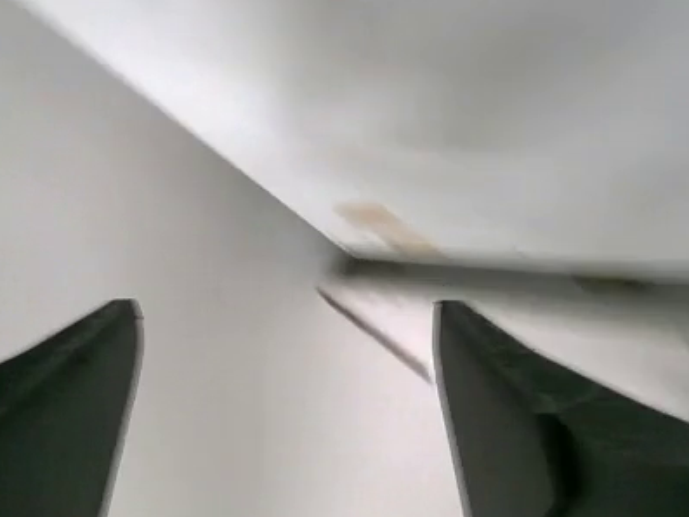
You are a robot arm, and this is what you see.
The spot at (316, 181) is at a depth of 0.23 m.
The distance from the camera to the spot at (552, 269) is 0.21 m.
The distance between the camera and the spot at (0, 283) comes out to 0.25 m.
Of the spot at (589, 58) and the spot at (646, 412), the one farther from the camera is the spot at (589, 58).
